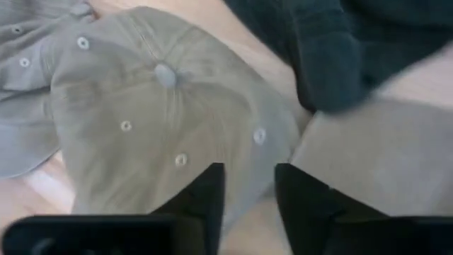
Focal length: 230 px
[request] Need the left-right offset of the tan hat seen at (167, 109) wrt the fingertips. Roughly is fine. Reply in plain English.
[reply] Roughly 0.06 m left for the tan hat seen at (167, 109).
[request] how much do we translate the arm in the plane perpendicular to the gripper's axis to target the top button seen at (165, 74)
Roughly is fine. Reply in plain English.
[reply] Shift it 0.05 m left and 0.04 m up.
[request] How far in the gripper's pointing direction does the tan hat seen at (167, 109) lie beyond the fingertips? Roughly is fine. Reply in plain English.
[reply] Looks like 0.08 m.
[request] Would the top button seen at (165, 74) remain out ahead of the end effector after it moves 0.078 m forward? Write 1 for yes and 0 for no.
[reply] 0
